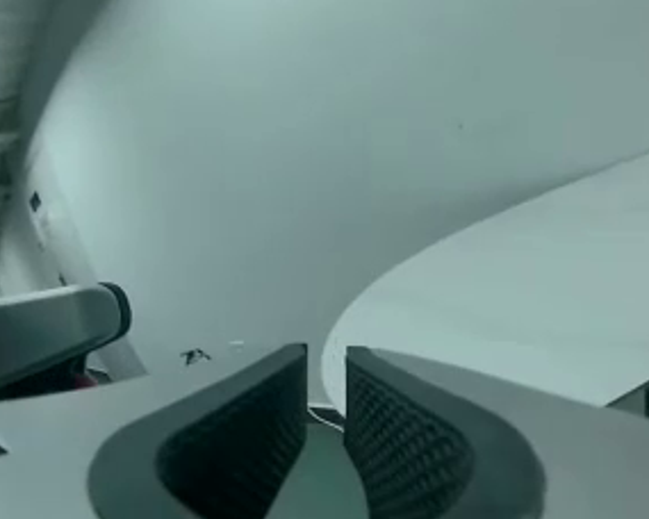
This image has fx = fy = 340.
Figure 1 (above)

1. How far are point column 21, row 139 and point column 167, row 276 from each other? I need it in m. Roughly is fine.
around 1.9 metres
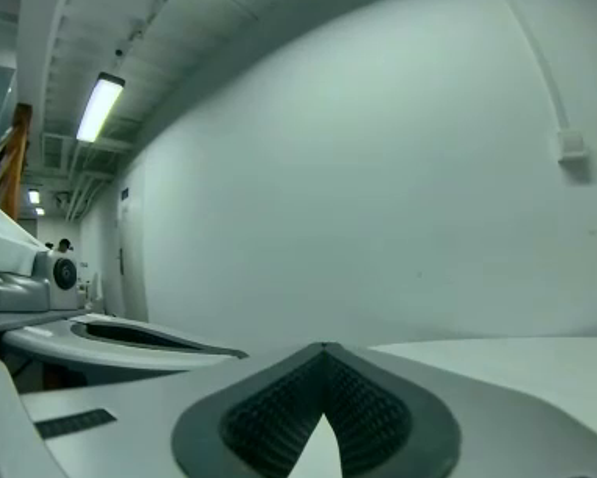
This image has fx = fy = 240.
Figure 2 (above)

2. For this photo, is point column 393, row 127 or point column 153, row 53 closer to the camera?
point column 393, row 127
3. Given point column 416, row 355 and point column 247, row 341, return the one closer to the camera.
point column 416, row 355
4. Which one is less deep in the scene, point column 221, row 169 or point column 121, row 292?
point column 221, row 169
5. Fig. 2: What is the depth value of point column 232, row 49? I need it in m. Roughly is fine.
around 1.3 metres
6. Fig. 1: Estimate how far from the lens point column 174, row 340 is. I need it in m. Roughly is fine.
around 1.9 metres
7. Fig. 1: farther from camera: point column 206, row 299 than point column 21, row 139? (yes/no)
no
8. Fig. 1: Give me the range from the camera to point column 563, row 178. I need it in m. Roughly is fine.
around 0.6 metres
